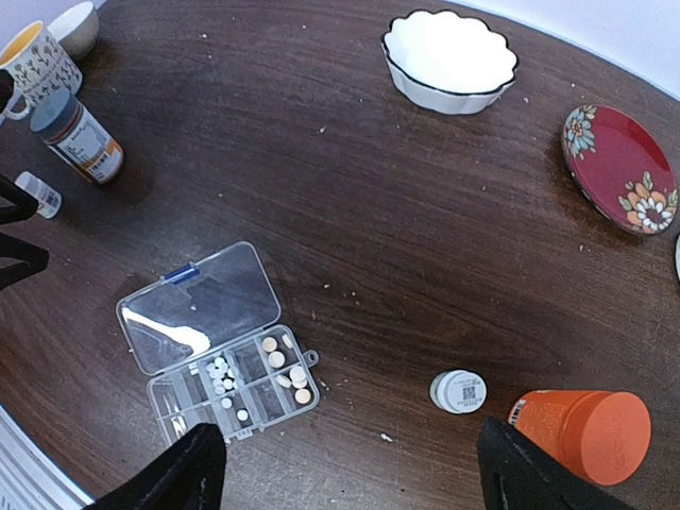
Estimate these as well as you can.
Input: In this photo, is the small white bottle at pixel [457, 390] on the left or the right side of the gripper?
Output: Right.
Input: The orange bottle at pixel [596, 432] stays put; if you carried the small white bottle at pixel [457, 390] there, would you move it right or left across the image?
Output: Right.
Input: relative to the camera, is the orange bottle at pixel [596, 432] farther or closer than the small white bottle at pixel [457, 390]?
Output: Closer.
